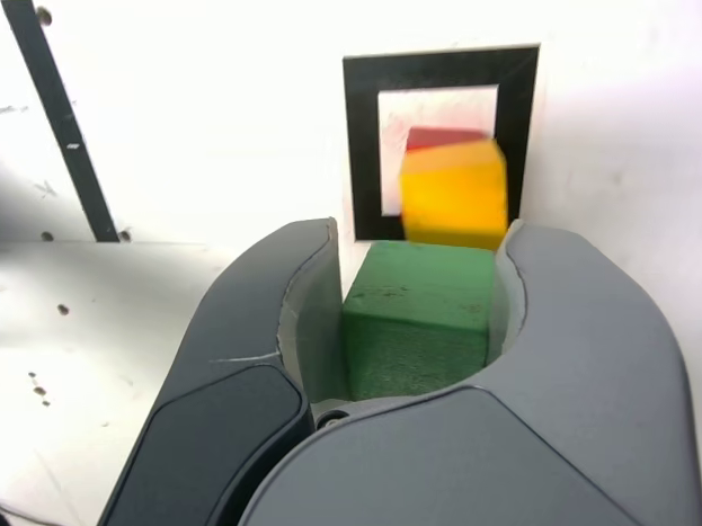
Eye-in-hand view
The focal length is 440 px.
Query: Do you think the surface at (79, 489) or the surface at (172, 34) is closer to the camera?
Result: The surface at (172, 34).
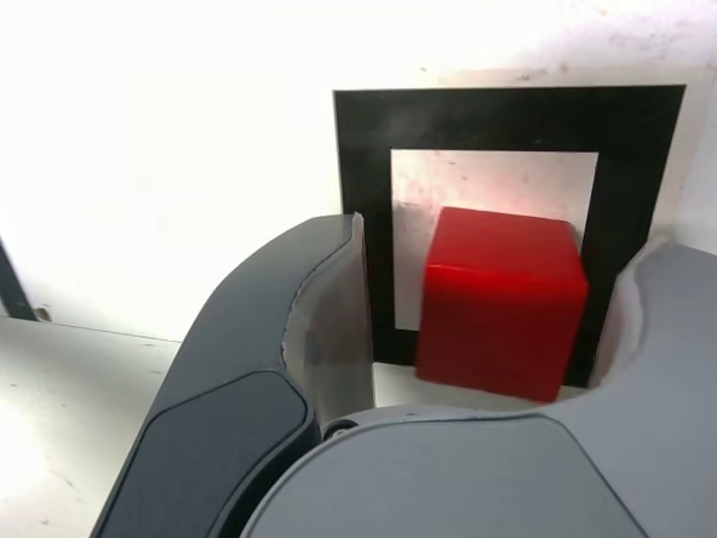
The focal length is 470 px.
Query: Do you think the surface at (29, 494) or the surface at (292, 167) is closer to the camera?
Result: The surface at (292, 167).
